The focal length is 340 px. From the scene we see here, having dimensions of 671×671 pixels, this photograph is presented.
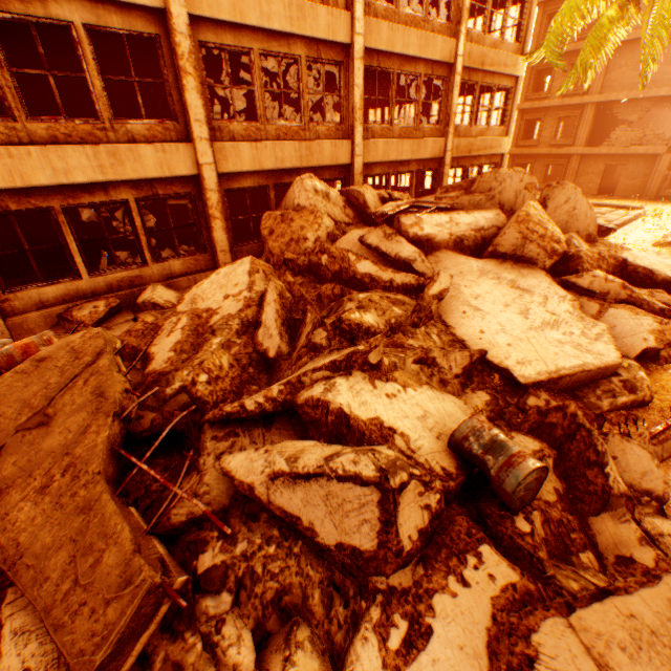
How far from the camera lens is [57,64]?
1120 centimetres

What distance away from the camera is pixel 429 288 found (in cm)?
588

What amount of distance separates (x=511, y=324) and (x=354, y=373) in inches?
147

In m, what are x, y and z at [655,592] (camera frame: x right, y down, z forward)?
(2.15, 1.73, 2.26)

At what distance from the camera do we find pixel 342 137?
413 inches

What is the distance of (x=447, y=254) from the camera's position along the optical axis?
26.2ft

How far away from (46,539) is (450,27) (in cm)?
1647

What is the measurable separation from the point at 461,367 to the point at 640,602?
134 inches

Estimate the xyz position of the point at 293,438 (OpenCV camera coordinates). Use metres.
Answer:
(-0.49, 1.18, 3.85)

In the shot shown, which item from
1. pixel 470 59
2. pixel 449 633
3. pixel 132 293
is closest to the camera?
pixel 449 633

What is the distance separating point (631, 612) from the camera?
88.0 inches

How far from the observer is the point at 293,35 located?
8.43 m

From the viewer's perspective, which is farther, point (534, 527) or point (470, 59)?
point (470, 59)

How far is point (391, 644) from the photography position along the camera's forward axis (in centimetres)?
261

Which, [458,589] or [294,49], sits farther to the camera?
[294,49]

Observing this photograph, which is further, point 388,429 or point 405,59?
point 405,59

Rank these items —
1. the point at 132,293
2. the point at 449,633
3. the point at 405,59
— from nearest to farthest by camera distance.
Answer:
1. the point at 449,633
2. the point at 132,293
3. the point at 405,59

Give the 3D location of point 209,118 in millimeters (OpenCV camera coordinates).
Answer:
(-3018, -5173, 8016)

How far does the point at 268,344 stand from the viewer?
17.3ft

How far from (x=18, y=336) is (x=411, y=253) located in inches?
339

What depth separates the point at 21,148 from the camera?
20.2ft

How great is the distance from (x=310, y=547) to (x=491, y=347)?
435cm

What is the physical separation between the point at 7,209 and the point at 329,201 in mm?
6750
